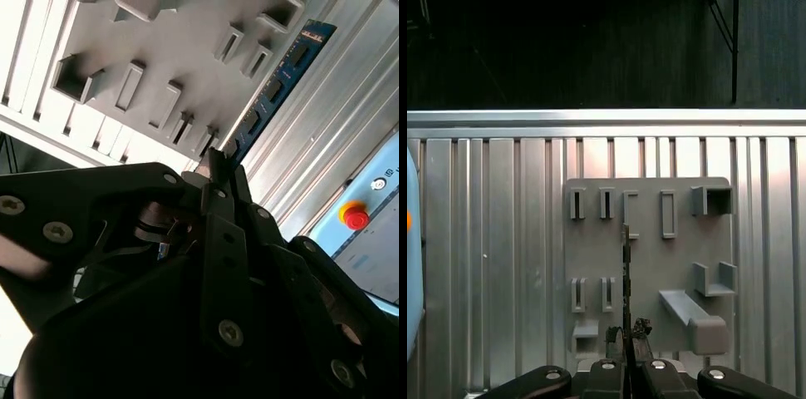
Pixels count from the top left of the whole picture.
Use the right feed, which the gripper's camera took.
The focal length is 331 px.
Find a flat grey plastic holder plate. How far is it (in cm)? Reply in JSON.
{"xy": [655, 265], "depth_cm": 41.1}
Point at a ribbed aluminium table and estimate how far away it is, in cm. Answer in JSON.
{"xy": [506, 249], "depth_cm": 41.3}
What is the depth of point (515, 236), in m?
0.414
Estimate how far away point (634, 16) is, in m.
1.262
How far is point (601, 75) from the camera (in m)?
1.245
